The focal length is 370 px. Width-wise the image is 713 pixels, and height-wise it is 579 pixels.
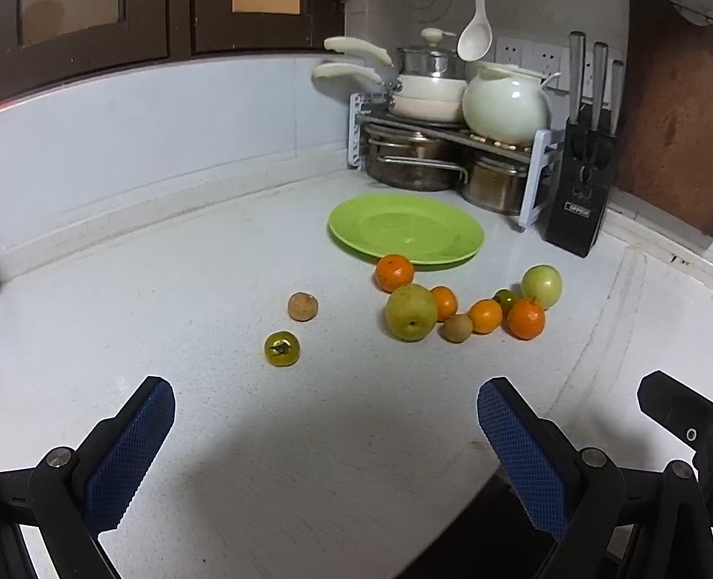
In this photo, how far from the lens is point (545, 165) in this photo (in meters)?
0.525

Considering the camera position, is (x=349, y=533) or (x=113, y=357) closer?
(x=349, y=533)

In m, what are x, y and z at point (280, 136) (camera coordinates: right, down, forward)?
(-0.140, -0.288, 0.639)

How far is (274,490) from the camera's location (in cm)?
21.2

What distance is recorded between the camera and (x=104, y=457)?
61 mm

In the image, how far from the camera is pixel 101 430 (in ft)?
0.224

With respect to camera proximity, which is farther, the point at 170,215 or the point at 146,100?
the point at 170,215

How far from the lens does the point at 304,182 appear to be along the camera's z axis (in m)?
0.690

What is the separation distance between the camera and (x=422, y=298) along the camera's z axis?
1.059 feet

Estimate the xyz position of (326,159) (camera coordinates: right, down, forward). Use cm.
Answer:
(-6.0, -26.8, 72.2)

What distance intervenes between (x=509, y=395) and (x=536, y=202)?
0.578 m

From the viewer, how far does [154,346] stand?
308mm

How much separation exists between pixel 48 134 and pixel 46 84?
0.101m

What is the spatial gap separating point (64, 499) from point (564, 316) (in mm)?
448

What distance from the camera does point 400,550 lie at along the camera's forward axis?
0.598 ft

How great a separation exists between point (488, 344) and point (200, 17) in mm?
665

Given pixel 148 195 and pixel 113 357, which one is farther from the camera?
pixel 148 195
